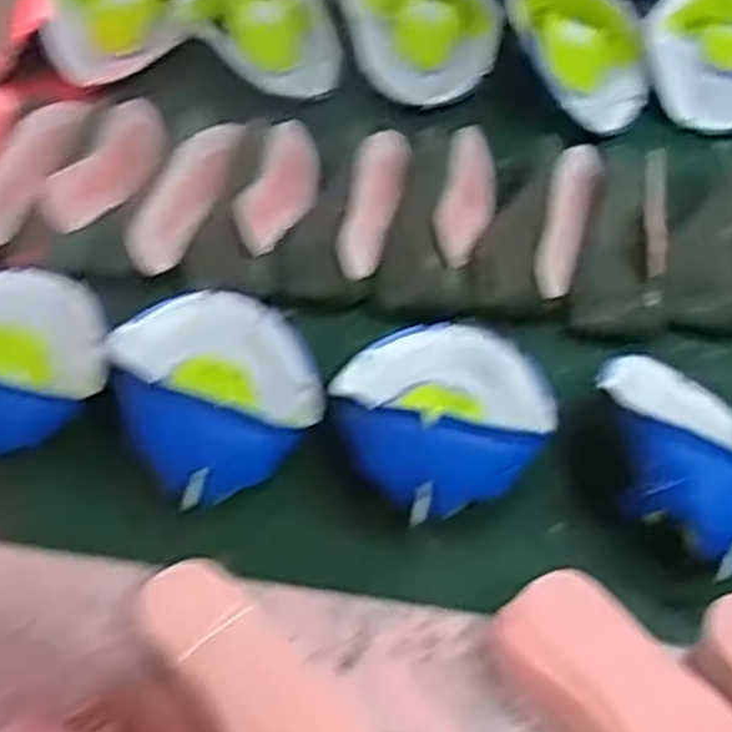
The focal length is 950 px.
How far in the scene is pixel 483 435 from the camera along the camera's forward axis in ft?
2.220

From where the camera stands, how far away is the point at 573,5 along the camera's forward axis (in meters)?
1.067

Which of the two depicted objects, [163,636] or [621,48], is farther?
[621,48]

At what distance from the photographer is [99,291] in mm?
948

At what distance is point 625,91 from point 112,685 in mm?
809

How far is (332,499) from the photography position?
30.68 inches

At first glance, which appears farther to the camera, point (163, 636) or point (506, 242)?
point (506, 242)

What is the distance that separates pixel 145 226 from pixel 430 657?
46.4 centimetres

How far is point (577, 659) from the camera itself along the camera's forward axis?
22.46 inches

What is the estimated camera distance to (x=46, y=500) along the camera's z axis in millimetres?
805

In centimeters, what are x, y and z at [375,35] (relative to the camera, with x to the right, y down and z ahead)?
(1.2, -37.4, 110.0)

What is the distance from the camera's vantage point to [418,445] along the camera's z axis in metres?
0.685

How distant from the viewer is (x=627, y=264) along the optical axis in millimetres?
818

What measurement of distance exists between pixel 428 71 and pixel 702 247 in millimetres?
405

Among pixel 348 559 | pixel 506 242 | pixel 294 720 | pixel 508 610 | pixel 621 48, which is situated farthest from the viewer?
pixel 621 48

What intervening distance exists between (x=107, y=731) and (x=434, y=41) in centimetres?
82.6

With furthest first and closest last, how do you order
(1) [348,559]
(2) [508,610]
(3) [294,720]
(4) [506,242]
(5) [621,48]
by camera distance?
(5) [621,48]
(4) [506,242]
(1) [348,559]
(2) [508,610]
(3) [294,720]

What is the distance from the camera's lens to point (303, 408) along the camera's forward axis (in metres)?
0.812

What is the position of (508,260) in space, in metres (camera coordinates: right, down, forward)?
(0.131, -0.097, 0.872)

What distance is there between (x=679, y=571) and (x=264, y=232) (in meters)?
0.452

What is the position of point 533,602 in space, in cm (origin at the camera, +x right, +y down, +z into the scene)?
(10.6, 15.0, 59.3)

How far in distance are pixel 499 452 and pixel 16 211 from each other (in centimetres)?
53.5

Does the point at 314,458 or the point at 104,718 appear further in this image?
the point at 314,458
